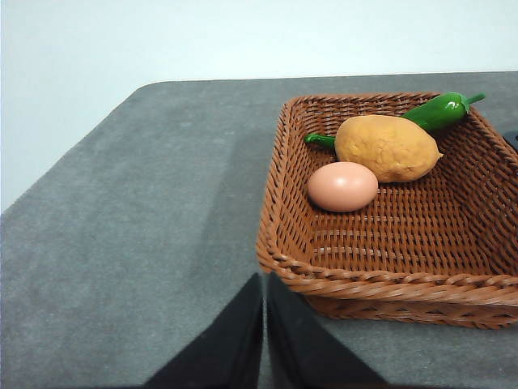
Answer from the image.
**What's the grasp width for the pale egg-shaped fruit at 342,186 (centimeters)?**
5.8

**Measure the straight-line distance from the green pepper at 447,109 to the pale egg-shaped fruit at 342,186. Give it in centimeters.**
14.8

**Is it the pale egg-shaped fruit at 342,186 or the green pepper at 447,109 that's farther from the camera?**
green pepper

